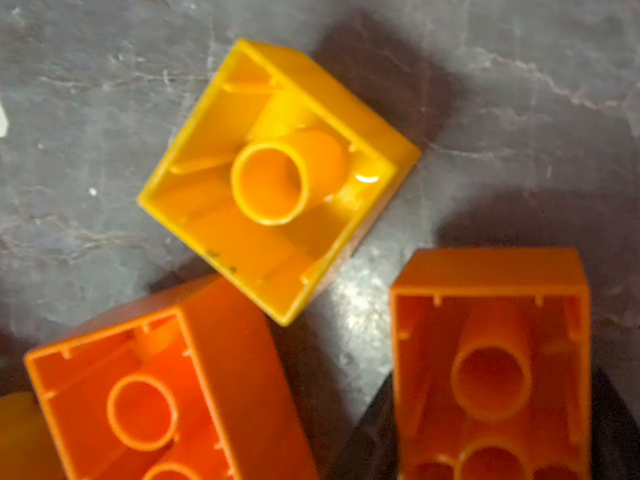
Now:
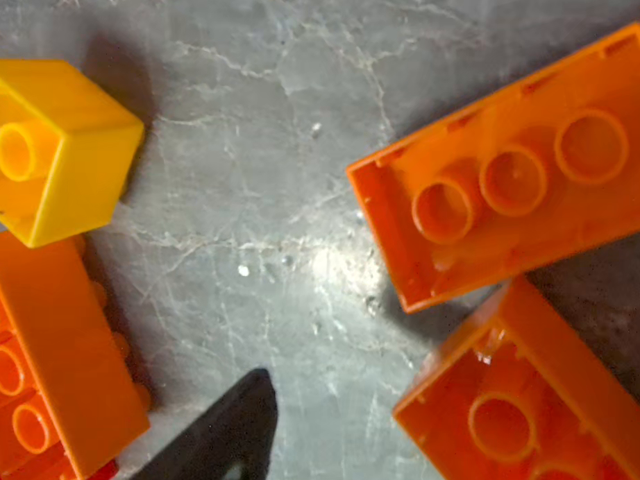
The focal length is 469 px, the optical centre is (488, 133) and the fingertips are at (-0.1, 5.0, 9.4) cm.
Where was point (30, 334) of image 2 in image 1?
[240, 451]
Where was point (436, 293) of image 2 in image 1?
out of view
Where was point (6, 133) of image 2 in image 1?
[260, 153]
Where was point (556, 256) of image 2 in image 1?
out of view
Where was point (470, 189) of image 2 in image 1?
out of view
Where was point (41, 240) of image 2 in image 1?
[300, 314]
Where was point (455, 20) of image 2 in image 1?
out of view
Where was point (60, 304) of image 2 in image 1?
[260, 397]
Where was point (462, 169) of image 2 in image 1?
out of view
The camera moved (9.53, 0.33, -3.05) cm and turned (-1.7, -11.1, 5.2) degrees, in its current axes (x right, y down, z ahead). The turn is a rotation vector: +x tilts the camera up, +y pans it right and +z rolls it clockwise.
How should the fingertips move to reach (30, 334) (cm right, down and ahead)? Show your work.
Same point in image 1: (240, 451)
Lens distortion: small
Corrected for the turn = (240, 451) rotated by (1.7, 11.1, -5.2) degrees = (376, 425)
Disparity in x = 376 − 30 = 346 px
Pixels from centre = 376 − 488 = -112 px
Depth = (focal length × move right − pixels from centre × move ahead) ÷ disparity = (469 × 9.53 − (-112) × (-3.05)) ÷ 346 = (4469.57 − 341.6) ÷ 346 = 4127.97 ÷ 346 = 11.9 cm
Right of the camera ≈ -11.7 cm
Down from the camera ≈ 4.8 cm
Offset = (right, down, depth) − fingertips = (-11.7, 4.8, 11.9) − (-0.1, 5.0, 9.4) = (-11.6, -0.2, 2.5) cm
Is that point where the fingertips would close? no
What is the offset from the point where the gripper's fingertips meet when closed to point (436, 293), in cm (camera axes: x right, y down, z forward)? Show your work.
Same point in image 1: out of view, so can't triangulate
Estimated depth ≈ 9.6 cm
Right of the camera ≈ -1.1 cm
Down from the camera ≈ 3.1 cm
Offset = (right, down, depth) − fingertips = (-1.1, 3.1, 9.6) − (-0.1, 5.0, 9.4) = (-1.0, -1.9, 0.2) cm
Is that point where the fingertips would close? maybe
